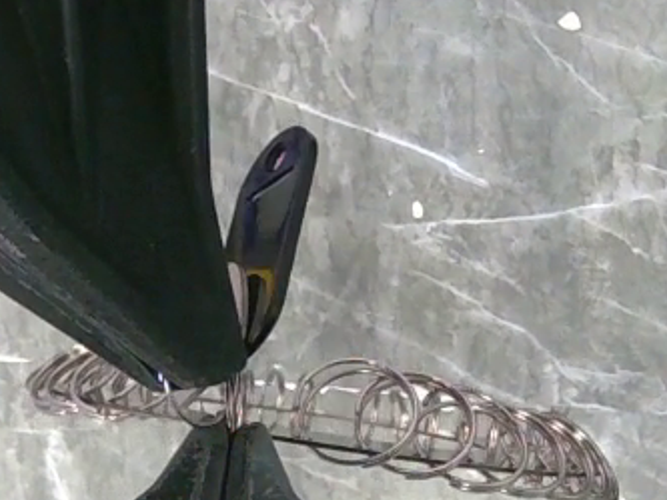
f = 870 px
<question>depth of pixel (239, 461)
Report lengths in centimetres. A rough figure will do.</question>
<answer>12 cm</answer>
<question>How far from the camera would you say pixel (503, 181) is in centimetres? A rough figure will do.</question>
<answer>40 cm</answer>
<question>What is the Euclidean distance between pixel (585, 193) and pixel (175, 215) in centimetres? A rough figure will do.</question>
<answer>29 cm</answer>
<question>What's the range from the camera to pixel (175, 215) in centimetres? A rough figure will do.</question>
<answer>12 cm</answer>
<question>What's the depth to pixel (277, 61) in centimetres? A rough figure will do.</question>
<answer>44 cm</answer>
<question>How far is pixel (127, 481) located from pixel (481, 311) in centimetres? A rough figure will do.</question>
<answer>19 cm</answer>
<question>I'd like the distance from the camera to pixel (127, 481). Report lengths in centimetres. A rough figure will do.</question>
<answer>41 cm</answer>
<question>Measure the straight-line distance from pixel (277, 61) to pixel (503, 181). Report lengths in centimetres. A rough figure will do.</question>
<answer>13 cm</answer>
